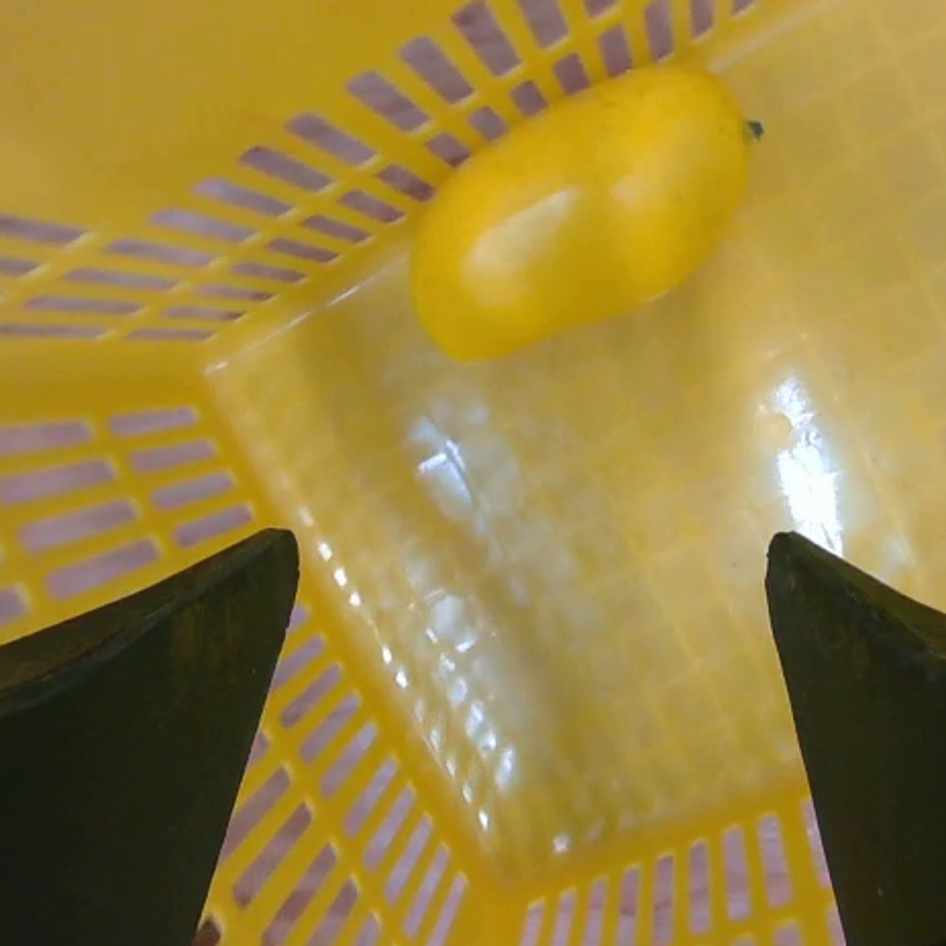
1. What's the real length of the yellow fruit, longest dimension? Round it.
About 5 in.
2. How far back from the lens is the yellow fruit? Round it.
About 9 in.
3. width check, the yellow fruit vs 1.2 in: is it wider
Yes.
